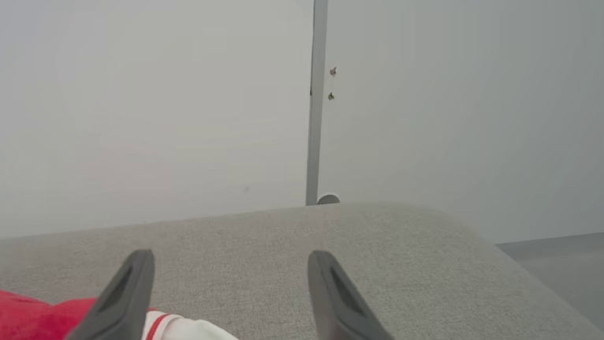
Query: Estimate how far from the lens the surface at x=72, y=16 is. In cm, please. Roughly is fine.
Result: 46 cm
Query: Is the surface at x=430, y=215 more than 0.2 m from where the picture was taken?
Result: yes
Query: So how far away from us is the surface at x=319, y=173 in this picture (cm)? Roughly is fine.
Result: 67 cm
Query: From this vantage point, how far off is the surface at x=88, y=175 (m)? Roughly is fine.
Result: 0.53 m
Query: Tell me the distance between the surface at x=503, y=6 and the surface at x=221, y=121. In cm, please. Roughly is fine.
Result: 46 cm
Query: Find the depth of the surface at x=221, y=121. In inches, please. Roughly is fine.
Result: 23 in
